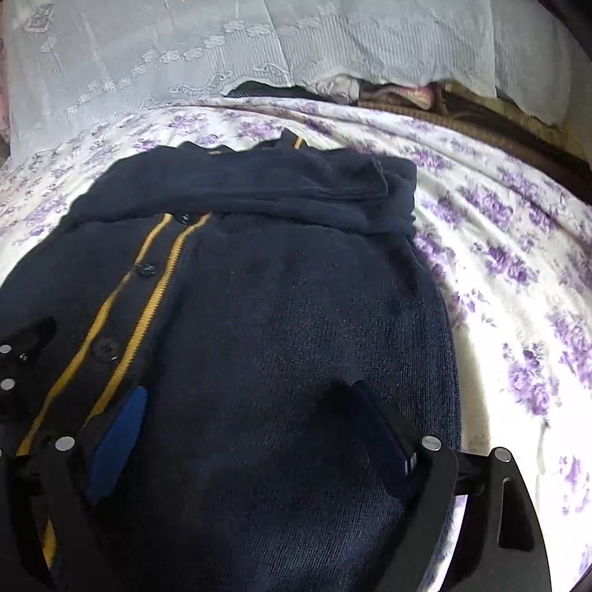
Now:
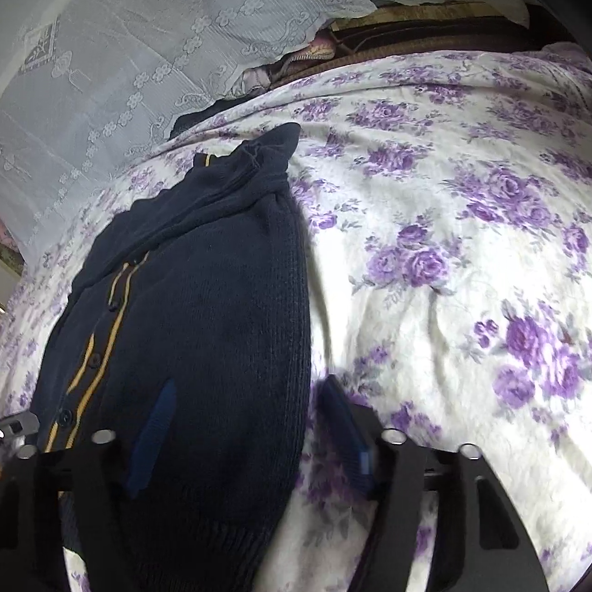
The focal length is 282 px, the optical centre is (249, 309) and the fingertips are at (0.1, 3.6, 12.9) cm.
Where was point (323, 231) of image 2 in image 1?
[470, 316]
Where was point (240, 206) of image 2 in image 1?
[365, 228]
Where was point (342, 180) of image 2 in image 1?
[467, 260]
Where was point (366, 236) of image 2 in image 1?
[502, 341]
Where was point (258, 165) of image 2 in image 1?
[388, 192]
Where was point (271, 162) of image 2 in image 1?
[403, 198]
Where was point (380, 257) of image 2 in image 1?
[513, 371]
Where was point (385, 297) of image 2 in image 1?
[517, 414]
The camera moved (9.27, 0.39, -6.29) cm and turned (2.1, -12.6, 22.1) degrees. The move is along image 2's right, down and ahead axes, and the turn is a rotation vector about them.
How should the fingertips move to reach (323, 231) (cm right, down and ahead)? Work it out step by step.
Match in image 1: (470, 316)
Lens distortion: too large to triangulate
Depth by eye ~ 15.4 cm
Right of the camera ~ 4.3 cm
Down from the camera ~ -4.4 cm
From the fingertips = (right, down, depth) - fingertips = (4.3, -4.4, 15.4) - (0.1, 3.6, 12.9) = (4.2, -8.0, 2.5) cm
Between the fingers? no
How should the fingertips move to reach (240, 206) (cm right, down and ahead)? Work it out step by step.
Match in image 1: (365, 228)
Lens distortion: significant, but it mostly cancels in the depth
Corrected for the turn = (365, 228) rotated by (-2.1, 12.6, -22.1) degrees = (399, 177)
Parallax in x = 399 - 240 = 159 px
Pixels from centre = 399 - 249 = 150 px
Depth = (focal length * move right - pixels from centre * move ahead) / parallax = (282 * 9.27 - 150 * (-6.29)) / 159 = (2614.14 - (-943.5)) / 159 = 3557.64 / 159 = 22.4 cm
Right of the camera ~ -0.8 cm
Down from the camera ~ -8.5 cm
From the fingertips = (right, down, depth) - fingertips = (-0.8, -8.5, 22.4) - (0.1, 3.6, 12.9) = (-0.9, -12.1, 9.5) cm
Between the fingers? no
